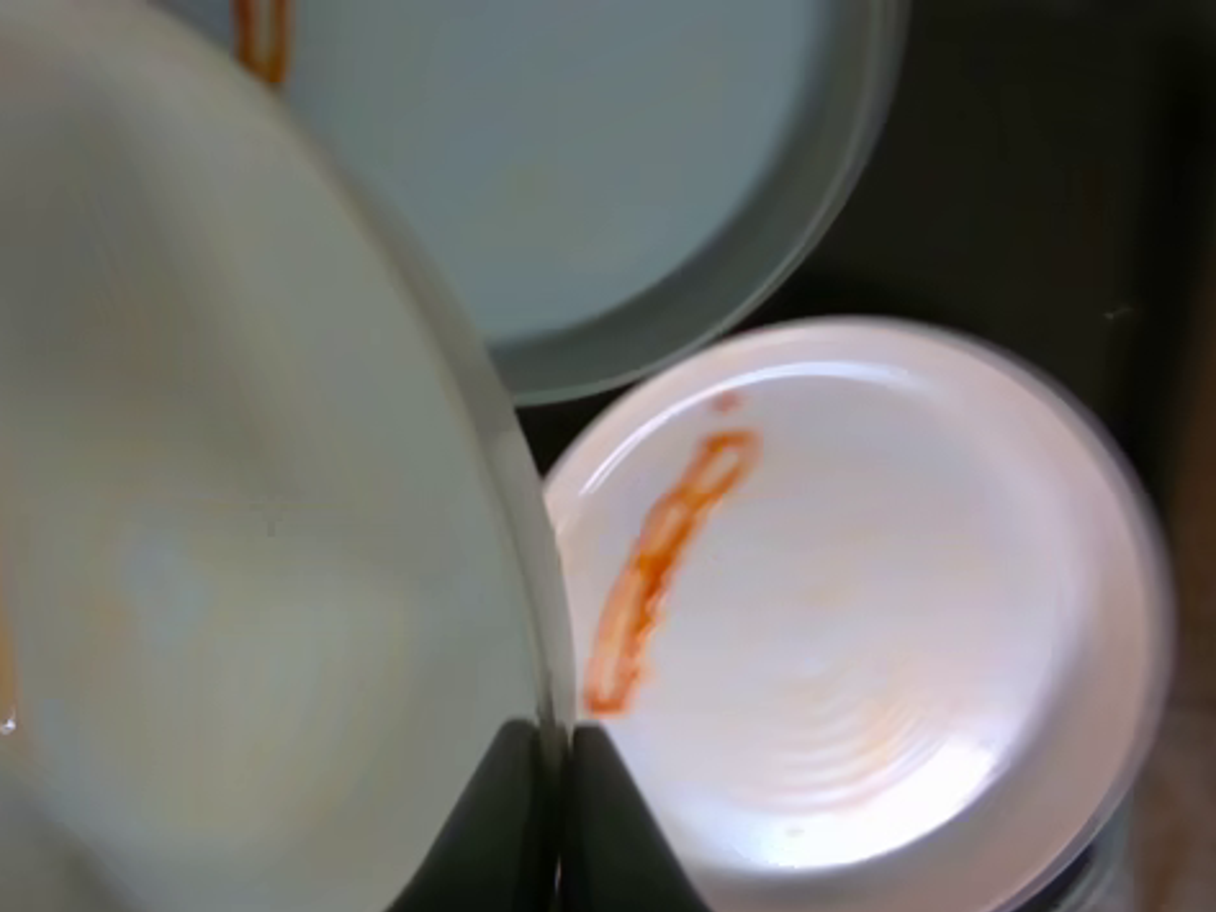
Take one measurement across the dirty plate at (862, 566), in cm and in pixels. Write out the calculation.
Real size ≈ 16.9 cm
Edge pixels: (582, 670), (1163, 579)
Size in the image = √((1163 - 582)² + (670 - 579)²) = 588 px
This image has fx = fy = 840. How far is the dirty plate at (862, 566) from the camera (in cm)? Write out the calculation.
Depth = focal length · real size / size in the image = 840 · 16.9 / 588 = 24.1 cm
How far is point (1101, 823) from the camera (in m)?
0.253
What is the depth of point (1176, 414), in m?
0.242
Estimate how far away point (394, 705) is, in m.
0.112
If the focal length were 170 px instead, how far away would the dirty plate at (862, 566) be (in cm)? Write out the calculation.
Depth = focal length · real size / size in the image = 170 · 16.9 / 588 = 4.9 cm
